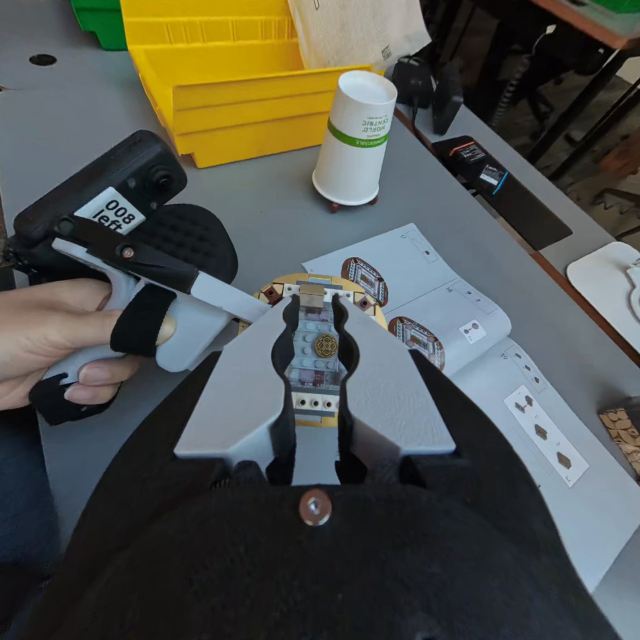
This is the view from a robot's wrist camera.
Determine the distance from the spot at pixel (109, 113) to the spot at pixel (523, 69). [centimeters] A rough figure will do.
178 cm
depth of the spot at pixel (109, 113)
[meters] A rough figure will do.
0.38 m
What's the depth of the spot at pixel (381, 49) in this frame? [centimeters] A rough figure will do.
33 cm
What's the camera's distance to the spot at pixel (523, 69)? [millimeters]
1271 mm
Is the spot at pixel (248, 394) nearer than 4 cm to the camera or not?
No
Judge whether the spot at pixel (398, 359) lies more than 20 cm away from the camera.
No
